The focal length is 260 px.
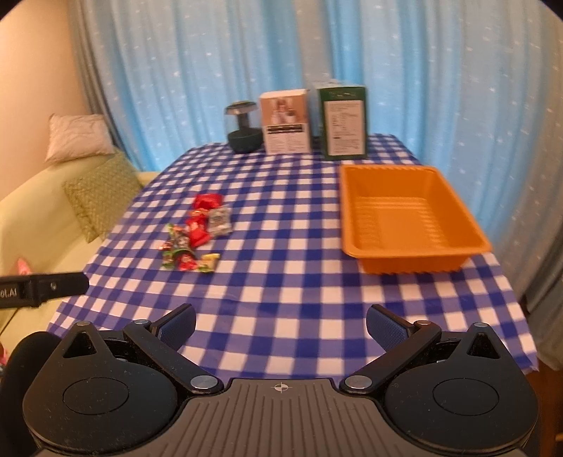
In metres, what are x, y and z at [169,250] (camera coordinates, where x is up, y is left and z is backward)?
(-0.013, 0.205, -0.456)

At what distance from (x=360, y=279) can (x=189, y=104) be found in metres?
1.176

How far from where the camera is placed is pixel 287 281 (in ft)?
1.261

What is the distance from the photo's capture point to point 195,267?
0.429m

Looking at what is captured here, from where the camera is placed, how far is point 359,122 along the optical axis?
616 mm

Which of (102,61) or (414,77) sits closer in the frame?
(414,77)

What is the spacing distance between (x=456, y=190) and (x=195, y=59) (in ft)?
4.152

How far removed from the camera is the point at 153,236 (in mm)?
523

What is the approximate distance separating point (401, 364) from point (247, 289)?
331 millimetres

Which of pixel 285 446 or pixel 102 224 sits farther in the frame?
pixel 102 224

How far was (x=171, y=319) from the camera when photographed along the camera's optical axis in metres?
0.097

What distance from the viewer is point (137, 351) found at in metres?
0.070

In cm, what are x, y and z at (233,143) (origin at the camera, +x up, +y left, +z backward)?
(32.6, 15.5, -81.6)

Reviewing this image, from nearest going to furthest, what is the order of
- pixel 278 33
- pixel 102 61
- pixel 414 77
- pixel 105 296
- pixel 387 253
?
pixel 387 253 → pixel 105 296 → pixel 414 77 → pixel 278 33 → pixel 102 61

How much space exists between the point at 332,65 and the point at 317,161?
409 millimetres

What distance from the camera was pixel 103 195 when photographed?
1163 mm

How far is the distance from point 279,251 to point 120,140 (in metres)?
1.563

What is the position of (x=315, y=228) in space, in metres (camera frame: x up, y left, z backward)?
(0.026, -0.062, -0.474)

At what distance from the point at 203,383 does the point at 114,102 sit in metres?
1.753

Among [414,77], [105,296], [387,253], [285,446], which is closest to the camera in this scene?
[285,446]

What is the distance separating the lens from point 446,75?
2.113 ft

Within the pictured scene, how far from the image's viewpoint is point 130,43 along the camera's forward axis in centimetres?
93.1

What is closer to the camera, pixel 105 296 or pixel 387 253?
pixel 387 253
